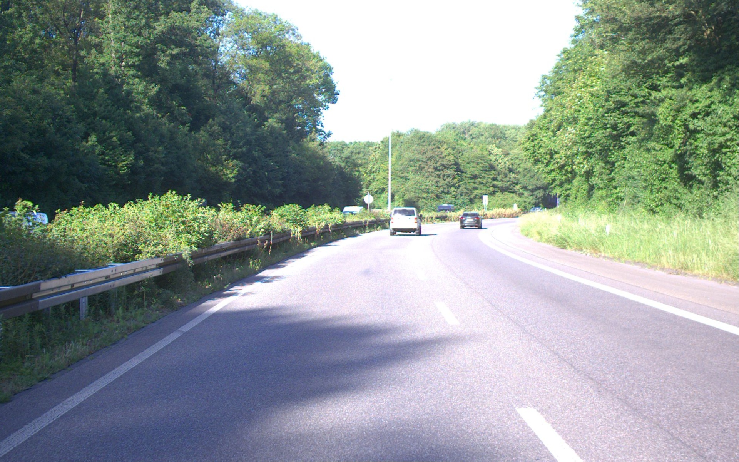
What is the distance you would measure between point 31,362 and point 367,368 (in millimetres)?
3189

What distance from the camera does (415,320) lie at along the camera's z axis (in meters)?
18.3

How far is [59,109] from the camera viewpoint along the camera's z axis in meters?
76.4

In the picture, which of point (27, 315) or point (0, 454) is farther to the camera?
point (27, 315)

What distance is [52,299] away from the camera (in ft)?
45.4

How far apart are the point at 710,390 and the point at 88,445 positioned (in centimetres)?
555

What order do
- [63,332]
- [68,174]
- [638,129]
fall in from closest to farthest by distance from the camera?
[63,332] → [638,129] → [68,174]

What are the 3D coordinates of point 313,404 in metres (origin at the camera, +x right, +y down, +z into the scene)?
(-0.42, 1.40, 10.46)

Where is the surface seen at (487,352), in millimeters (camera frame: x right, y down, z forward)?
(1306, 1366, 14349)

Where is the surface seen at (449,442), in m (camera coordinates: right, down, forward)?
(0.54, 1.42, 8.71)

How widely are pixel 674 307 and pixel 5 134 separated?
48.9 meters

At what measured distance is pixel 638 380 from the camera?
1208 cm

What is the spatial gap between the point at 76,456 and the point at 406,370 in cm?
493

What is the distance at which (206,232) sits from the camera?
2489 centimetres

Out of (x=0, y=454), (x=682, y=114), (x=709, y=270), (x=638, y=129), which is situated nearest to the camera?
(x=0, y=454)

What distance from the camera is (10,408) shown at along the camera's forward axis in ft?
33.1

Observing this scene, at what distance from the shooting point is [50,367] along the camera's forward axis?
12.2 meters

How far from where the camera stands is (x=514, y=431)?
931 cm

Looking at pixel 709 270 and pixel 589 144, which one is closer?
pixel 709 270

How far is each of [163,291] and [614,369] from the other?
914cm

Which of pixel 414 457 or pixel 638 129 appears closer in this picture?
pixel 414 457

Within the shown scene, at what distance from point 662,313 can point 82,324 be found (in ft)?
29.3

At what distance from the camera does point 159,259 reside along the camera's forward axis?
20097 mm
